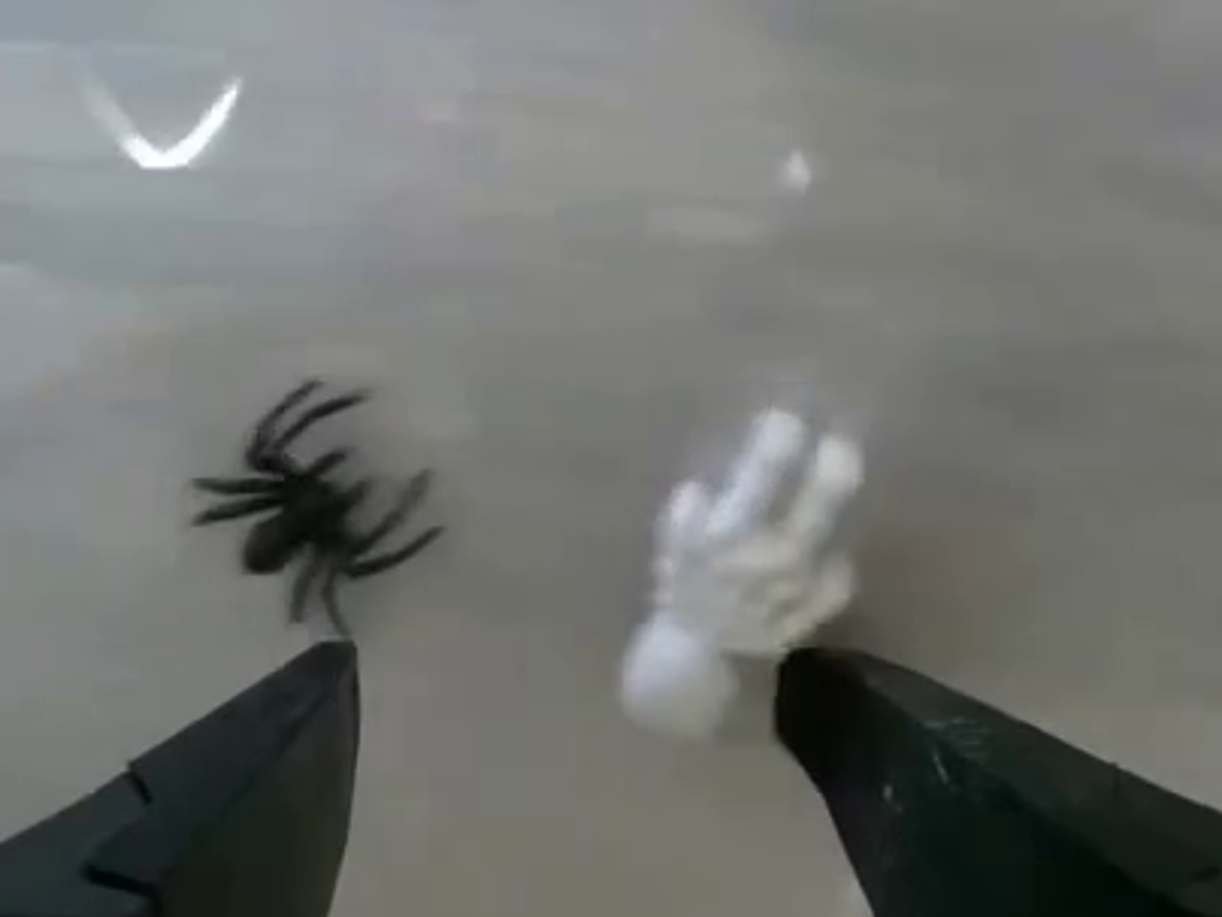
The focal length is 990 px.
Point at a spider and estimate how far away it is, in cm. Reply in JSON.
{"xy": [307, 534], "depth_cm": 12.1}
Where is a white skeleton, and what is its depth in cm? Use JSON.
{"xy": [751, 573], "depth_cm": 9.8}
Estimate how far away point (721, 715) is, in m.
0.109
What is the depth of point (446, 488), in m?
0.112
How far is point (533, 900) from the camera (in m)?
0.135
